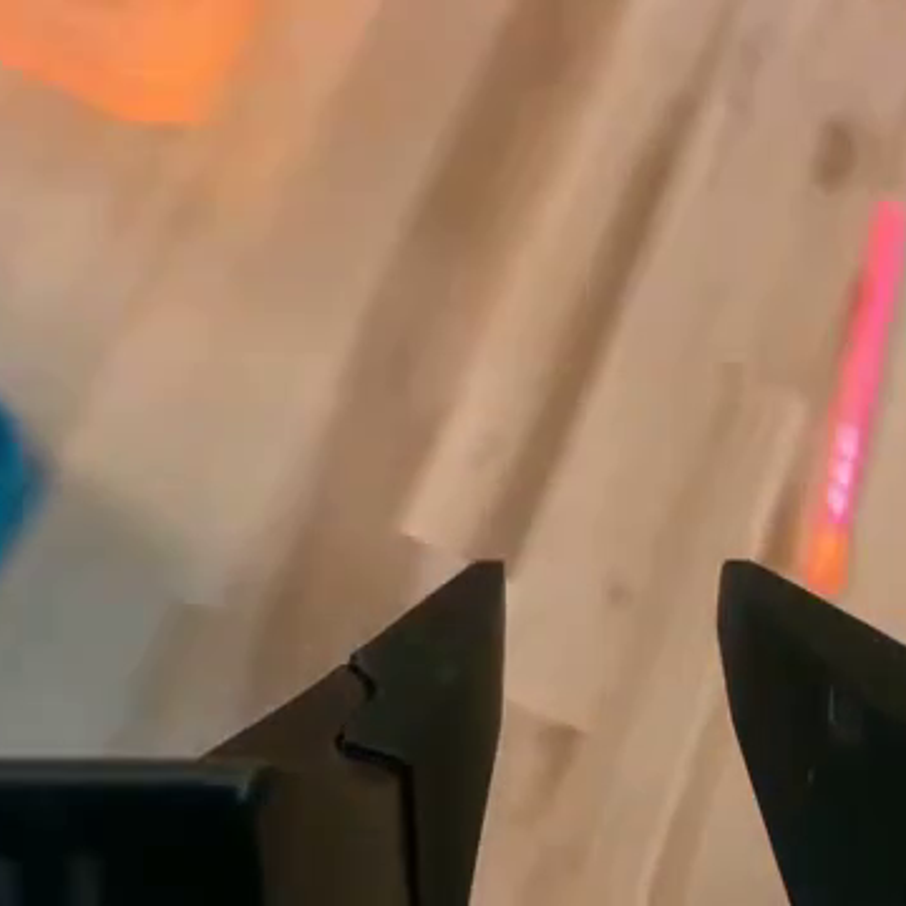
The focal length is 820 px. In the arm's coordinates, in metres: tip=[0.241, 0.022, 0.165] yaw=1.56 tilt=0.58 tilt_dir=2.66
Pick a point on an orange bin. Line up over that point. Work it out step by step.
Orange bin: at (139, 54)
Where the gripper would land: (434, 594)
Gap right in the image ≈ -0.105 m
Gap up in the image ≈ 0.180 m
Image right, in the arm's axes = (cos(yaw), sin(yaw)) = (cos(1.56), sin(1.56)) = (0.011, 1.000)
Image up, in the arm's axes = (-sin(yaw), cos(yaw)) = (-1.000, 0.011)
Move = gap right × image right + gap up × image up = -0.105 × (0.011, 1.000) + 0.180 × (-1.000, 0.011) = (-0.181, -0.103) m
Goal = tip + move = (0.241, 0.022) + (-0.181, -0.103) = (0.060, -0.081) m
Distance to move = √((-0.181)² + (-0.103)²) = 0.208 m
Lined up to begin with (within 0.02 m)? 0.208 ≥ 0.02, so no
